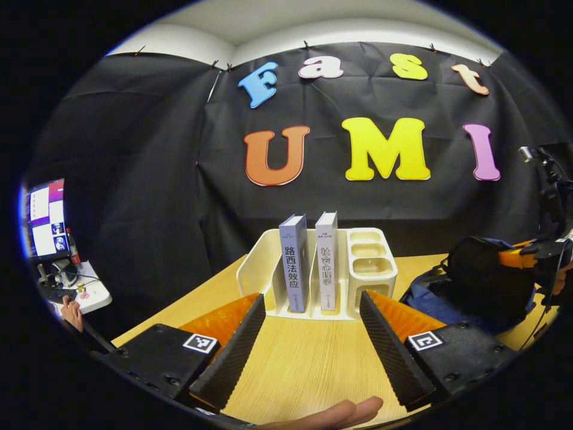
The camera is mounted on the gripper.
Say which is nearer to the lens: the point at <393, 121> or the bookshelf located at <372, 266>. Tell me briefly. Closer: the bookshelf located at <372, 266>
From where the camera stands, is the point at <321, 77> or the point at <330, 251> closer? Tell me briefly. It looks like the point at <330, 251> is nearer.
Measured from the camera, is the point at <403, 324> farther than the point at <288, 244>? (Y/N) N
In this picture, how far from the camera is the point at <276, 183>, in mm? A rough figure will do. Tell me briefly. Its depth is about 769 millimeters.
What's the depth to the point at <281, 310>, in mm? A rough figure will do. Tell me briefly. Maybe 386 millimeters.
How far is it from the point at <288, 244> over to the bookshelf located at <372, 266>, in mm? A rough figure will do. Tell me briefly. Close to 189 millimeters.
